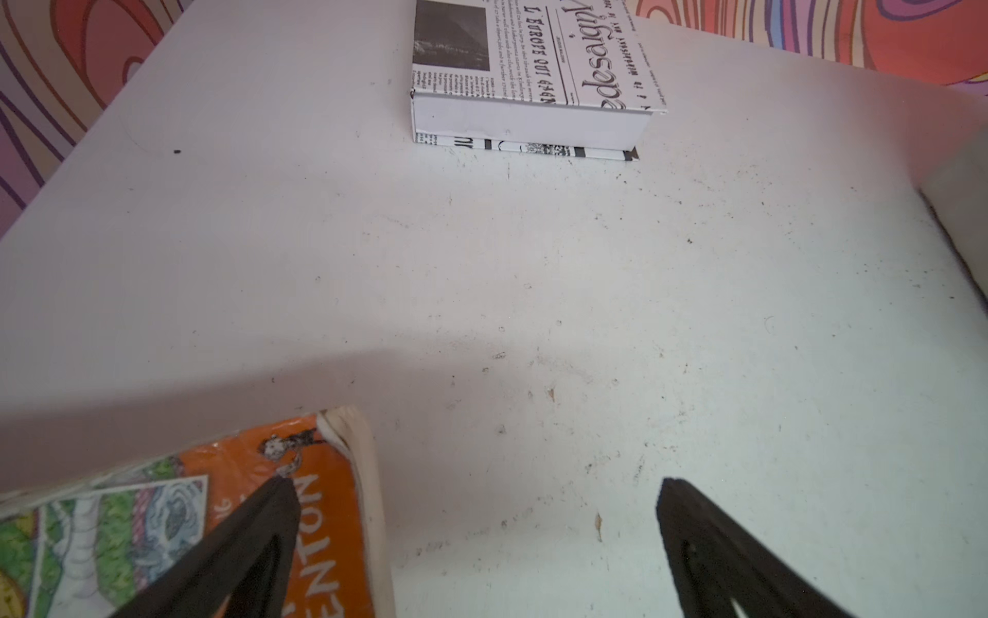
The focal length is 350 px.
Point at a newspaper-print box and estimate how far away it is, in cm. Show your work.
Pixel: (529, 80)
Opposite edges: (411, 79), (656, 79)
Size in pixels = 656 - 411 = 245 px
Real size ≈ 17.9 cm
Distance from the camera = focal length · real size / size in pixels = 350 · 17.9 / 245 = 25.6 cm
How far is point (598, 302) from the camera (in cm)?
22.1
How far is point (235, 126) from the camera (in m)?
0.236
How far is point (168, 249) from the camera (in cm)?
19.4
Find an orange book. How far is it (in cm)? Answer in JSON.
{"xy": [187, 524], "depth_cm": 9.6}
